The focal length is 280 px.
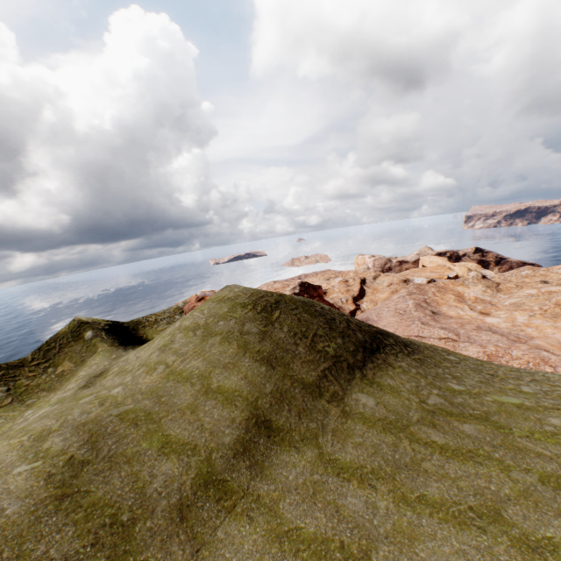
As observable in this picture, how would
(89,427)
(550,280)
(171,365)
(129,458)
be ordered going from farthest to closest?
(550,280)
(171,365)
(89,427)
(129,458)

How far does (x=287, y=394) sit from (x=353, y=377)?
4.40 meters

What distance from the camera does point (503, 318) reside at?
108 ft

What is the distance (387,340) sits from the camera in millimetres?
21938

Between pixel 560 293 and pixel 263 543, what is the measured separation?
51257mm

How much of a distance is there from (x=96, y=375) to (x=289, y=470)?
18.3m

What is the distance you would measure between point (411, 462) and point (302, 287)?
28.6 m

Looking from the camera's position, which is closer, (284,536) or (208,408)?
(284,536)

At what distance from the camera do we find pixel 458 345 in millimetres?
28797

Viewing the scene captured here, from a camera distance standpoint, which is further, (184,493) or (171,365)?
(171,365)

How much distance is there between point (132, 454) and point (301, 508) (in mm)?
6482

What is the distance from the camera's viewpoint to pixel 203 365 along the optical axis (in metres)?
15.4

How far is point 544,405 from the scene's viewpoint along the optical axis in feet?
48.3

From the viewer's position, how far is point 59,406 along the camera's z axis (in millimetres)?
15836

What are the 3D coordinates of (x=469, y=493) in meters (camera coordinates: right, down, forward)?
(6.20, 7.00, 9.20)

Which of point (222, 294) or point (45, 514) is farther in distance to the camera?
point (222, 294)

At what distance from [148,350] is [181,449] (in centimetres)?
1101

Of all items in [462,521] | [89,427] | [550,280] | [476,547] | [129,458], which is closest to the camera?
[476,547]

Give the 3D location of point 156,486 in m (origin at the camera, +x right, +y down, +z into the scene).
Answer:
(-4.21, 6.97, 9.52)

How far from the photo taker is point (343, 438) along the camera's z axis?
11922 millimetres

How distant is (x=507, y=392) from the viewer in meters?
16.6

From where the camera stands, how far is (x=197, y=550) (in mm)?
8117

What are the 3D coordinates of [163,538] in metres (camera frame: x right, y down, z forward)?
(-3.42, 7.54, 8.20)
